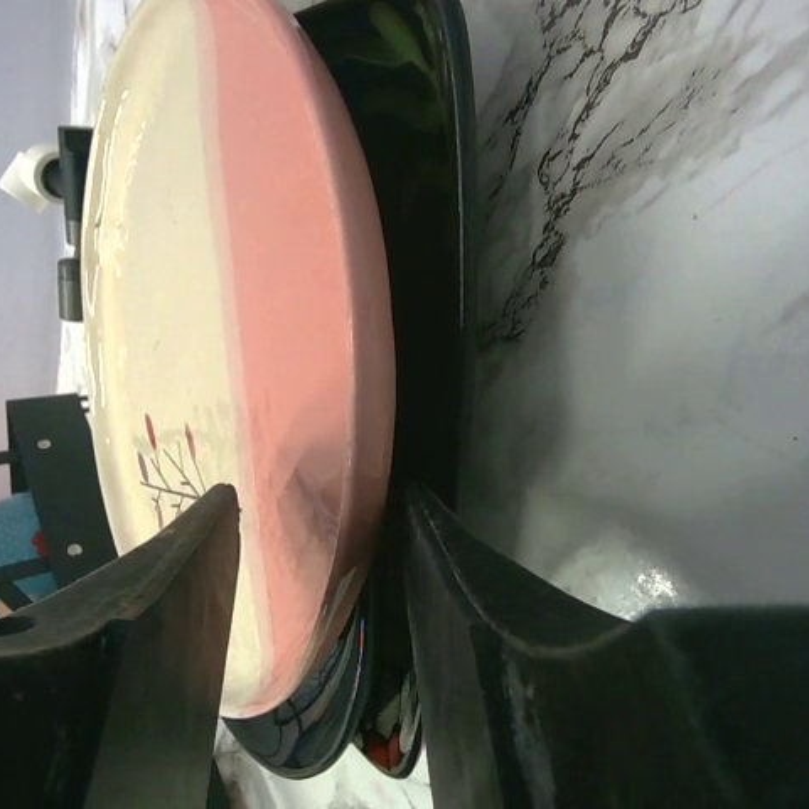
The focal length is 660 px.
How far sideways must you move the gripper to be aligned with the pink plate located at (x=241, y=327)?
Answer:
Left by 2.0 cm
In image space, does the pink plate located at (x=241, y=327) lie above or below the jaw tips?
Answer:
Above
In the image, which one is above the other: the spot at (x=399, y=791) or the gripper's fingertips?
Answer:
The gripper's fingertips
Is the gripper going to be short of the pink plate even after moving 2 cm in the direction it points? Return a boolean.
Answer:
True
